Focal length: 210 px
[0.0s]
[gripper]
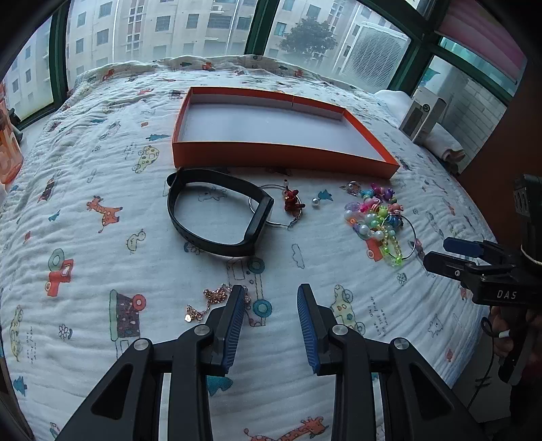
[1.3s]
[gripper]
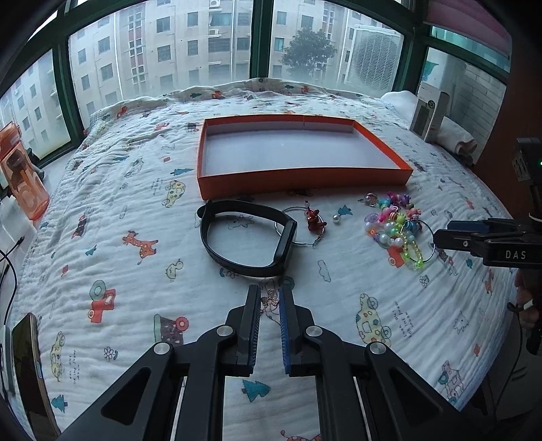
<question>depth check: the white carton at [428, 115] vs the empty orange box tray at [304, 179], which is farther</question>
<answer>The white carton.</answer>
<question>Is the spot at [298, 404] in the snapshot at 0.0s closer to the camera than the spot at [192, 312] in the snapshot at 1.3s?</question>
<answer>Yep.</answer>
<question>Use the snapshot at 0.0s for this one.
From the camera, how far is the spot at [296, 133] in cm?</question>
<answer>28.3 cm.</answer>
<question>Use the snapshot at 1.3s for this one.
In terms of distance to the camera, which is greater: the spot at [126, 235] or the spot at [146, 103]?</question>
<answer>The spot at [146, 103].</answer>
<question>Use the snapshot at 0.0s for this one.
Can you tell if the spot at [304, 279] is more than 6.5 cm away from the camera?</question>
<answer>Yep.</answer>
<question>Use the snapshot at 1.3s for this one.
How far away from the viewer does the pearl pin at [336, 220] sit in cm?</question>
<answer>20.9 cm.</answer>
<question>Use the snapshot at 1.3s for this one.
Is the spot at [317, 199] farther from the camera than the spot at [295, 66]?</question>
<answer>Nope.</answer>
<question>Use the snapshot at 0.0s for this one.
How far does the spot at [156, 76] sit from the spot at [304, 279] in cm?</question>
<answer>53.7 cm.</answer>
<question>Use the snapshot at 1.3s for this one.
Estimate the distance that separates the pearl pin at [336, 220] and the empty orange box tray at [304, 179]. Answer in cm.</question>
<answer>6.0 cm.</answer>
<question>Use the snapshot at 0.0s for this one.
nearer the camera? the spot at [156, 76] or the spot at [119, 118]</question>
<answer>The spot at [119, 118].</answer>
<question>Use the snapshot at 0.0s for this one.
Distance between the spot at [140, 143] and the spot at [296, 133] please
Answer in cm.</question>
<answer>21.8 cm.</answer>
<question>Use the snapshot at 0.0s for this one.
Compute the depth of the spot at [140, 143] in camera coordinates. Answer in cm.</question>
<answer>20.1 cm.</answer>
